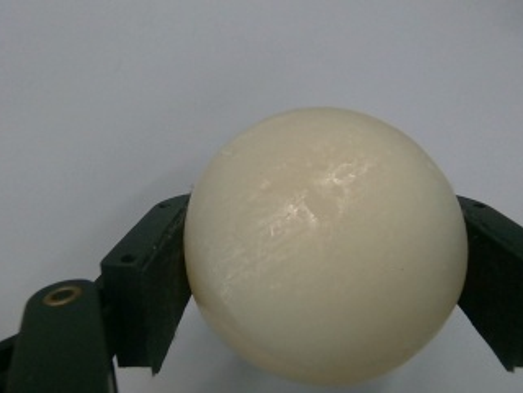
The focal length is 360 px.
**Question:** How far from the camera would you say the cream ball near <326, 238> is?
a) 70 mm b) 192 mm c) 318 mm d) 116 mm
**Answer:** a

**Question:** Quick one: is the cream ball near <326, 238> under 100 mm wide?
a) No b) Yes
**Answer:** b

